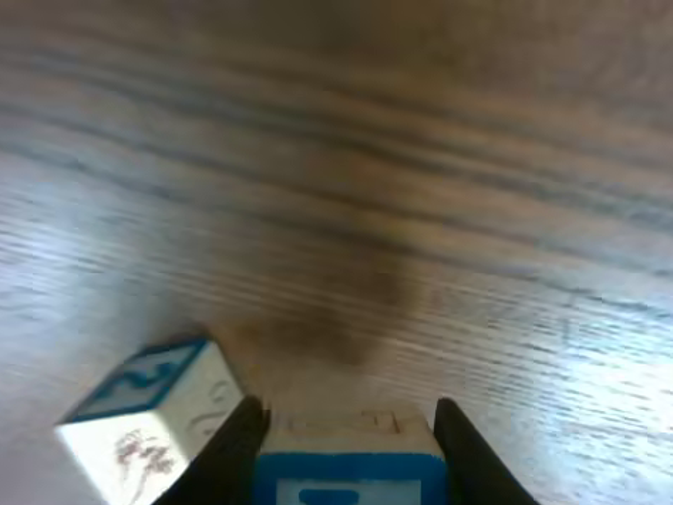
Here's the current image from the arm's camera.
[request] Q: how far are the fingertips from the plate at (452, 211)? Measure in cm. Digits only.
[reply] no plate in this image
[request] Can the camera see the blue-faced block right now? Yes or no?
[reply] yes
